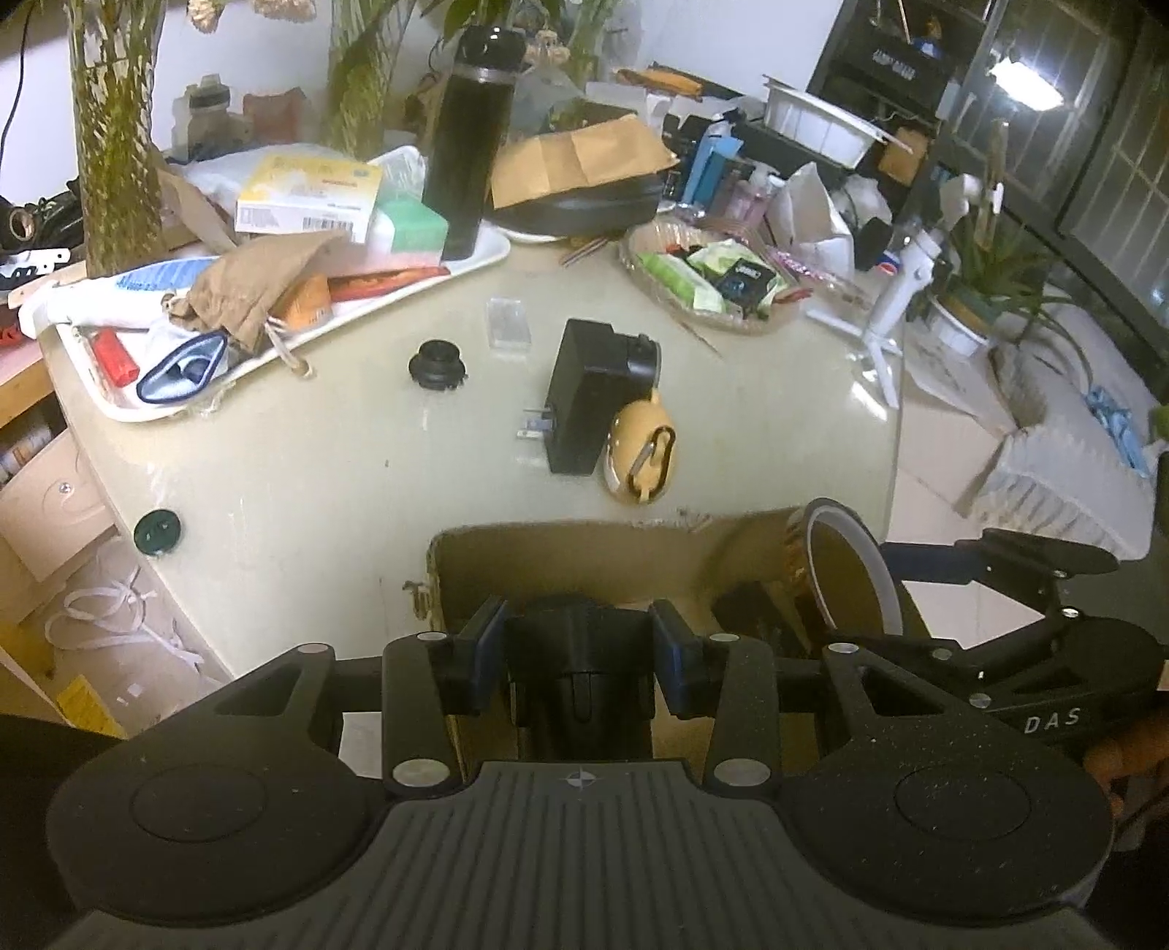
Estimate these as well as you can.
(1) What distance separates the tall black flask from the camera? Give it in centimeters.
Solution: 39.0cm.
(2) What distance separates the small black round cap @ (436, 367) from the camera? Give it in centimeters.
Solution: 36.4cm.
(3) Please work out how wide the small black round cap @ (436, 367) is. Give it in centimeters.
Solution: 3.8cm.
